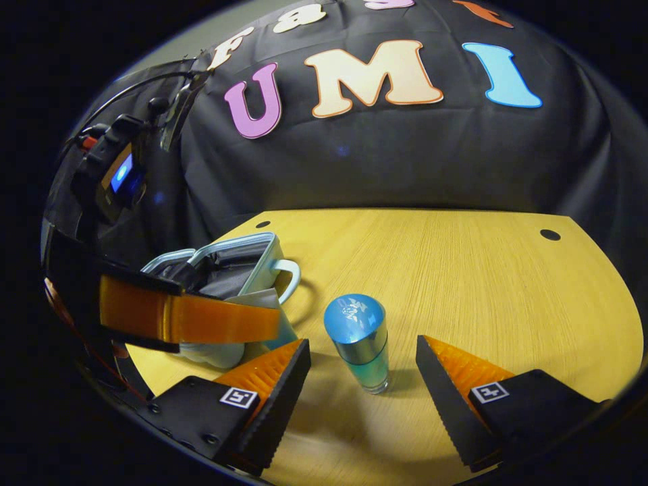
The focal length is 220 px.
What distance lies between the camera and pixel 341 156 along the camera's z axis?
60.1 centimetres

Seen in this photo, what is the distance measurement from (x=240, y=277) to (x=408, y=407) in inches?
16.21

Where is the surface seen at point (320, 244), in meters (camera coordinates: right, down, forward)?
(-0.009, 0.003, 0.524)

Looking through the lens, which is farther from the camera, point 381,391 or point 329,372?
point 329,372

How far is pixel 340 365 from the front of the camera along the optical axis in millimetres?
226

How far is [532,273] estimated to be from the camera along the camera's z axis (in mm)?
241

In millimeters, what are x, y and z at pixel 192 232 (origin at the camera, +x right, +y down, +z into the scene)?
(-680, -65, 956)

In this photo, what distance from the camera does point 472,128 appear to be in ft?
1.26

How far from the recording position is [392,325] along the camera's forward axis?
0.867 feet

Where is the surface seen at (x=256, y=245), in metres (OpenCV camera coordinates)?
(-0.149, 0.005, 0.461)

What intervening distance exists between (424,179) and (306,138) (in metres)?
0.39

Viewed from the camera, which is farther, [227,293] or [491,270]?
[227,293]

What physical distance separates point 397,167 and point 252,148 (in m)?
0.54

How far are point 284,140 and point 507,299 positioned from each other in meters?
0.77

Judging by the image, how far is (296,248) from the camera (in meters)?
0.53

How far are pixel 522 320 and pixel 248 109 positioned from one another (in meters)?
1.00

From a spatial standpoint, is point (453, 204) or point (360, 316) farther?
point (453, 204)

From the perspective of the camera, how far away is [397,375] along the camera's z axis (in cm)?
19.2

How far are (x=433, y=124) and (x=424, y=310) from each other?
517mm

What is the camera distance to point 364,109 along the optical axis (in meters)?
0.49

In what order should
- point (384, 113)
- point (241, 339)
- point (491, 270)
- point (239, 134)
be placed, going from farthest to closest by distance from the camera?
point (239, 134) → point (384, 113) → point (491, 270) → point (241, 339)

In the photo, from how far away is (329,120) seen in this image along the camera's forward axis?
552 millimetres

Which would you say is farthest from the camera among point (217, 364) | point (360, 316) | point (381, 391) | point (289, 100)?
point (289, 100)
